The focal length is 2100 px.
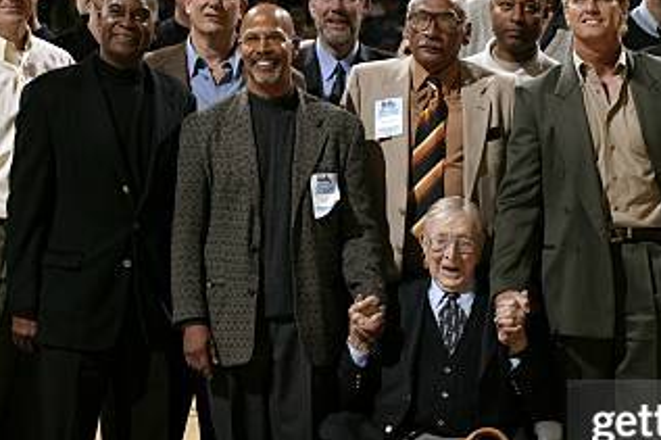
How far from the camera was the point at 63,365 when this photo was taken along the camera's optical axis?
5704 millimetres

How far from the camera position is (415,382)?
5538mm

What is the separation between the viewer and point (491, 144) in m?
5.70

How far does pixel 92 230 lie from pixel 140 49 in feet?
1.69

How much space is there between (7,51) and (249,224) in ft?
2.88

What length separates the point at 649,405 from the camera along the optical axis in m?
5.54

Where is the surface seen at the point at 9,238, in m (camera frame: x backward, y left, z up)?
(-5.69, 0.86, -0.05)

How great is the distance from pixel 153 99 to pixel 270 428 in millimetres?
964

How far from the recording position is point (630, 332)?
550cm

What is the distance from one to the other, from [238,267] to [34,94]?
0.73m

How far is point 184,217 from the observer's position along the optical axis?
565 centimetres

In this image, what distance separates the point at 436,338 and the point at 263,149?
0.69 meters

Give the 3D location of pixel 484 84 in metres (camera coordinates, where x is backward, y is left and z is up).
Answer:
(-5.73, -0.42, 0.37)

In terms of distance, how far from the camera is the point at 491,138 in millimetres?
5704

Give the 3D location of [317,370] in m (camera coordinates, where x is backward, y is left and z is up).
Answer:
(-5.63, 0.03, -0.40)

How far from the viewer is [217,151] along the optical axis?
18.5 feet

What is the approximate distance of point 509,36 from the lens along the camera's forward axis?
5.97 m

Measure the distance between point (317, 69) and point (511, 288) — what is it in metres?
1.57
